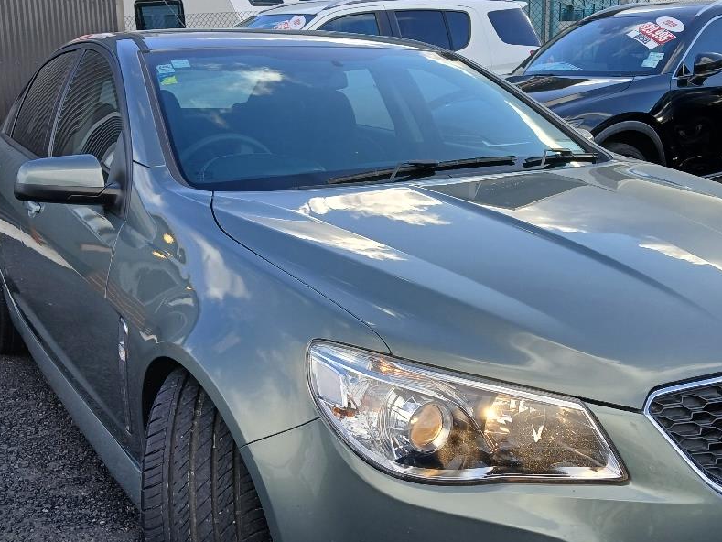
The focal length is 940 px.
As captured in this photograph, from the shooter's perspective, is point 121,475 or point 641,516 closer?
point 641,516

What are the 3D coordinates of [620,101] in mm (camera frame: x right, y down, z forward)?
(1692, -1107, 6014)

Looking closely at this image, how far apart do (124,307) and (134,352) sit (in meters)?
0.14

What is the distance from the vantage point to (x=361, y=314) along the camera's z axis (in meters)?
1.68

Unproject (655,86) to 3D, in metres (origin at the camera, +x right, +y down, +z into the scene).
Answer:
(1.97, -1.24, 6.16)

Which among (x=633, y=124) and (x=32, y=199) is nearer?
(x=32, y=199)

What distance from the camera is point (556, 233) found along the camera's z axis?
6.97ft

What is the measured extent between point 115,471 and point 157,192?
0.73m

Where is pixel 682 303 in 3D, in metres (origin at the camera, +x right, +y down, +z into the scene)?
(0.61, 0.06, 1.73)

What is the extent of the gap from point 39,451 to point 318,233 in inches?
66.8

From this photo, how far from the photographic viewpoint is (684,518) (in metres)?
1.48

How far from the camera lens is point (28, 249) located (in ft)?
10.9

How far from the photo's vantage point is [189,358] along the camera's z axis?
187cm

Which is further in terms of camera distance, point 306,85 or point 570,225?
point 306,85

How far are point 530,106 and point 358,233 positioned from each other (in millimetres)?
1474

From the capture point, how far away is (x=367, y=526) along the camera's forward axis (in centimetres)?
154

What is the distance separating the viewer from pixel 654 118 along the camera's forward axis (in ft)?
20.0

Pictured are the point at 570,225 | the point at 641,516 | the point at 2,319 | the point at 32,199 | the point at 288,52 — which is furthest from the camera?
the point at 2,319

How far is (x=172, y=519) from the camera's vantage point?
183cm

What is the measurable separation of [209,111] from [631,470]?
1690mm

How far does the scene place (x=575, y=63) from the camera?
683cm

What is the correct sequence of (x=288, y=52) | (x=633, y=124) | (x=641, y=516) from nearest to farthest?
(x=641, y=516)
(x=288, y=52)
(x=633, y=124)

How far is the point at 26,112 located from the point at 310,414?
291 centimetres
